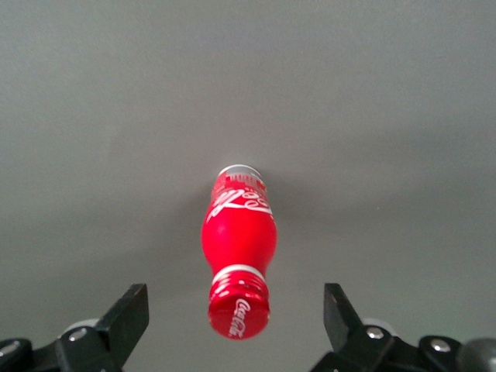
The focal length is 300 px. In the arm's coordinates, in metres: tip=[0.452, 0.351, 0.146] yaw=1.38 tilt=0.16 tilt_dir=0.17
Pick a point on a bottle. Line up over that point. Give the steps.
Bottle: pixel (238, 230)
Going straight down, the gripper lands at: (232, 289)
Gap right in the picture ≈ 0.005 m
Gap up in the picture ≈ 0.018 m
Picture right, in the arm's axes = (cos(yaw), sin(yaw)) = (cos(1.38), sin(1.38)) = (0.190, 0.982)
Picture up, in the arm's axes = (-sin(yaw), cos(yaw)) = (-0.982, 0.190)
Move = gap right · picture right + gap up · picture up = 0.005 · (0.190, 0.982) + 0.018 · (-0.982, 0.190) = (-0.017, 0.008) m
New position = tip + move = (0.452, 0.351) + (-0.017, 0.008) = (0.435, 0.359) m
Length of the move = √((-0.017)² + 0.008²) = 0.019 m
Lined up to begin with (within 0.02 m)? 0.019 < 0.02, so yes
